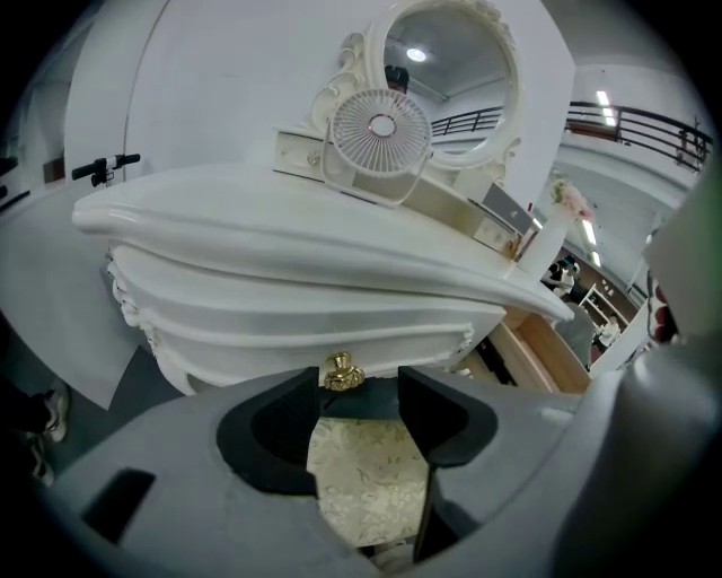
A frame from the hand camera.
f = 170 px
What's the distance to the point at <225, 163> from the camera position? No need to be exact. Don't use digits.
Three hundred thirty-eight millimetres.
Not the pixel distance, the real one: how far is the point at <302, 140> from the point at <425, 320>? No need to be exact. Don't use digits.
Three hundred sixty-five millimetres.
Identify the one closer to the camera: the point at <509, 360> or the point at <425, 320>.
The point at <425, 320>.
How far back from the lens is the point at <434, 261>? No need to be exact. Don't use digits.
One hundred twenty-three millimetres.
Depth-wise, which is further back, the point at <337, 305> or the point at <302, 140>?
The point at <302, 140>.
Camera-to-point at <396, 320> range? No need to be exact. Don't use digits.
One hundred thirty millimetres.
